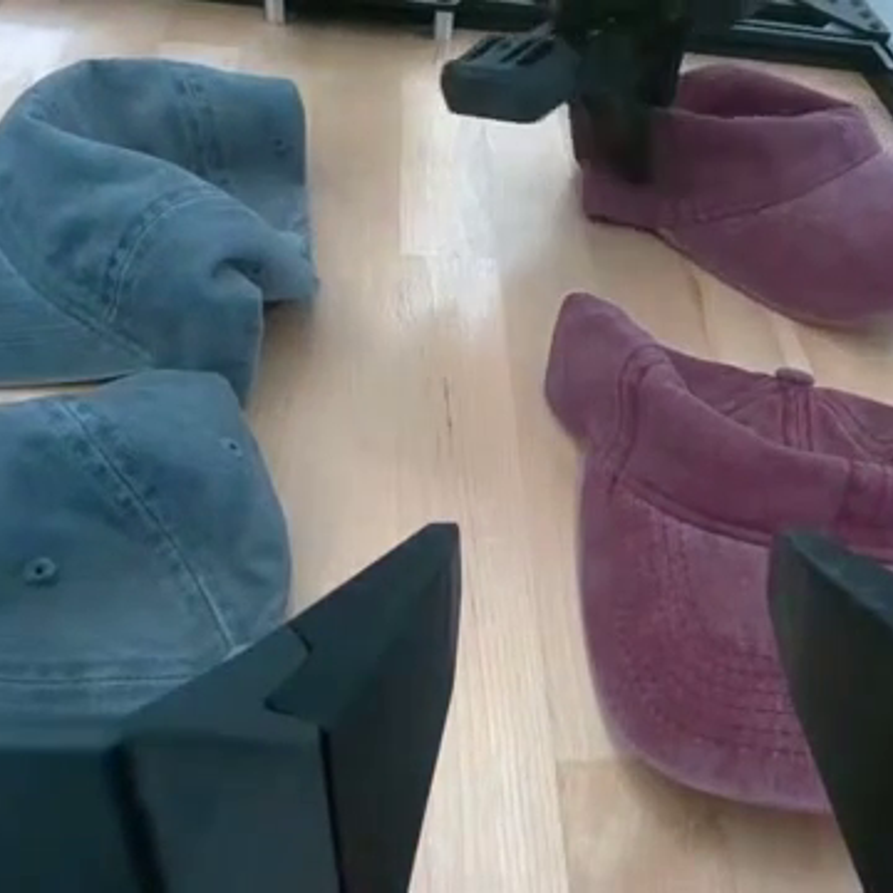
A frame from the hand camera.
In the end effector's frame, the grey hat located at x=70, y=246's up/down displacement from the approach line is 2.2 centimetres up.
The side offset from the fingertips to the red hat located at x=737, y=455 works out to 5.4 centimetres right.
The grey hat located at x=70, y=246 lies to the gripper's left.
The distance from the camera to the grey hat located at x=70, y=246 is 28.6 centimetres.
The gripper's remaining advance to be level with the red hat located at x=737, y=455 is 14.8 centimetres.
